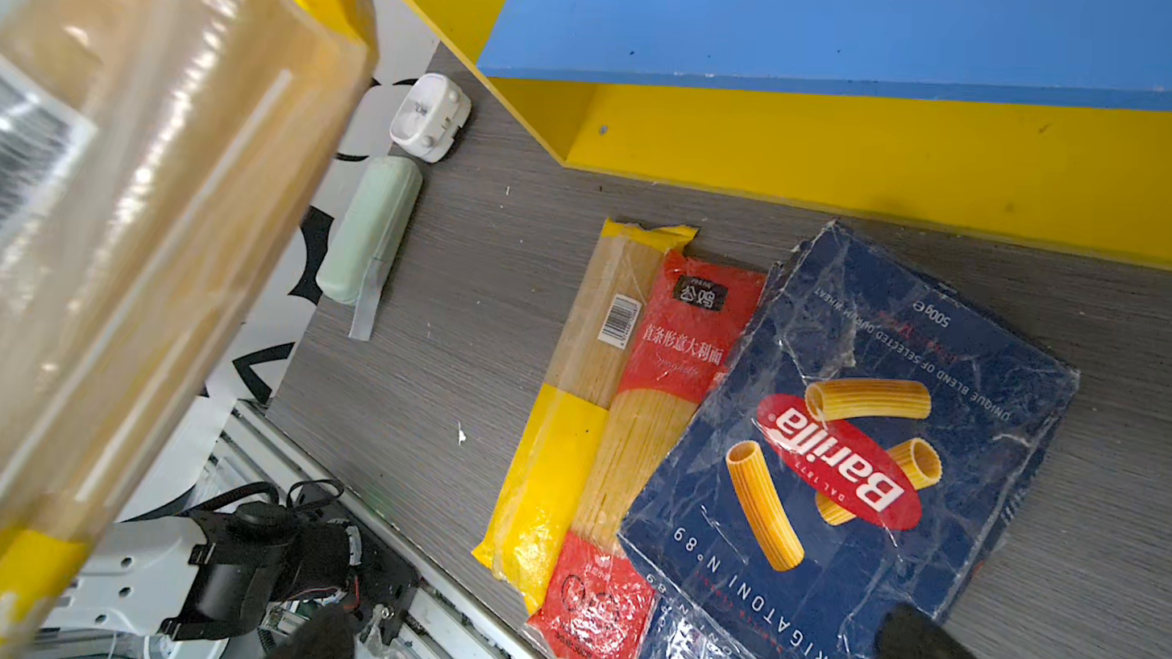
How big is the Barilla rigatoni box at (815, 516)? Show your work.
Actual span ≈ 19.7 cm
Endpoints: (734, 642), (958, 297)
Span in the image = √((958 − 734)² + (642 − 297)²) = 411 px
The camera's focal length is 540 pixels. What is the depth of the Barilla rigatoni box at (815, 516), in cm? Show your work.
Distance from the camera = focal length × actual span ÷ span in the image = 540 × 19.7 ÷ 411 = 25.9 cm
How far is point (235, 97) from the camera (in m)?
0.111
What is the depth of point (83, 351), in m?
0.115
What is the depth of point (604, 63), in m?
0.360
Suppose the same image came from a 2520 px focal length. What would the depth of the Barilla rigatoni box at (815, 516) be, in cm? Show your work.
Distance from the camera = focal length × actual span ÷ span in the image = 2520 × 19.7 ÷ 411 = 120.8 cm
